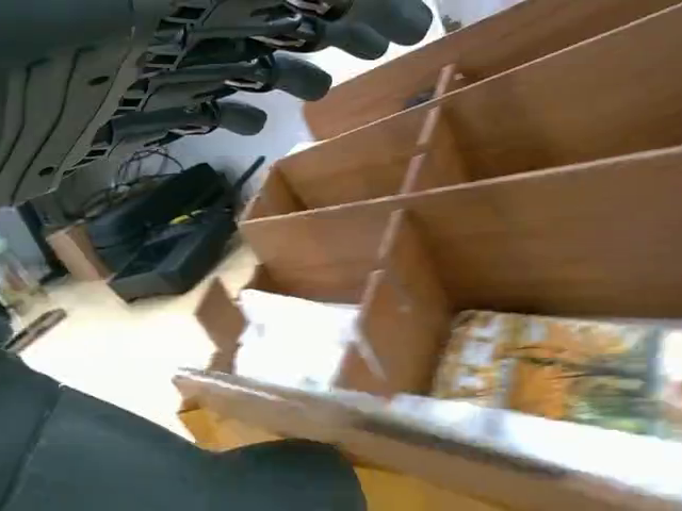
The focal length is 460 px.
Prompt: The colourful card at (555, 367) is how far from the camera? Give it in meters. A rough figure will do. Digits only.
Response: 0.14

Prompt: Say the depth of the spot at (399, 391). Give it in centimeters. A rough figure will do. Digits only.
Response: 16

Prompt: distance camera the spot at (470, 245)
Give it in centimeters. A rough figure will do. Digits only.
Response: 16

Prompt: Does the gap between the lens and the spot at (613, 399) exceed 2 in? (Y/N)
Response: Y.

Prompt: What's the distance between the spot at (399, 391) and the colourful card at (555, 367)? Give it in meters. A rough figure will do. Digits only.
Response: 0.05

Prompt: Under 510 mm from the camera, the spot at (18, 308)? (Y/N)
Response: N.

